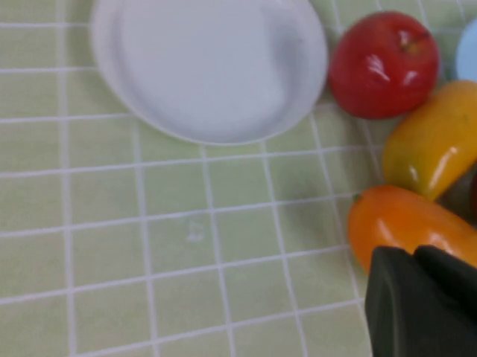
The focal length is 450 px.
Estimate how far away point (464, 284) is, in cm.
9.0
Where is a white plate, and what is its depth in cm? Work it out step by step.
Location: (209, 67)
Edges: (100, 72), (326, 72)
Apparent size = 326 − 100 = 226 px
Real size ≈ 17.1 cm
Distance from the camera = focal length × real size / apparent size = 450 × 17.1 / 226 = 34.0 cm
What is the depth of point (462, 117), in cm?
33.1
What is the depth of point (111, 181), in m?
0.311
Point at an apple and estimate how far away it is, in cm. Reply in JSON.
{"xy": [384, 65], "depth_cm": 31.7}
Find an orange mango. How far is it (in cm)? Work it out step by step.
Location: (399, 224)
Edges: (348, 230), (469, 223)
Apparent size = √((469 − 348)² + (230 − 223)²) = 121 px
Real size ≈ 7.7 cm
Distance from the camera = focal length × real size / apparent size = 450 × 7.7 / 121 = 28.6 cm
